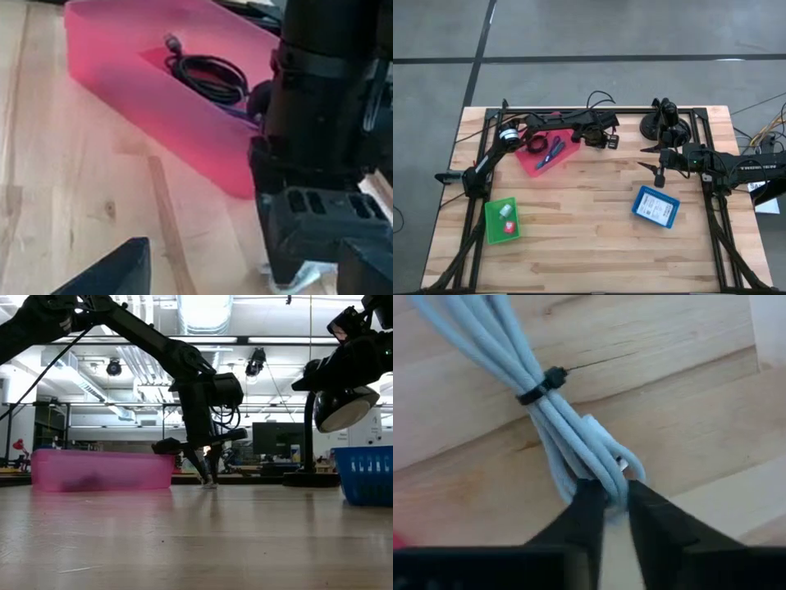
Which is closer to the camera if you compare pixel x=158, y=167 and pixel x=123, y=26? pixel x=158, y=167
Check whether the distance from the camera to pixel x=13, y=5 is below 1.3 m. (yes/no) Yes
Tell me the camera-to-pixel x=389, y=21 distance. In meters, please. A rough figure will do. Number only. 0.22
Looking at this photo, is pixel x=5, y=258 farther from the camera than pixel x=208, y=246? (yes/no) No
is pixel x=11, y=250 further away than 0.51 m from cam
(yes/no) No
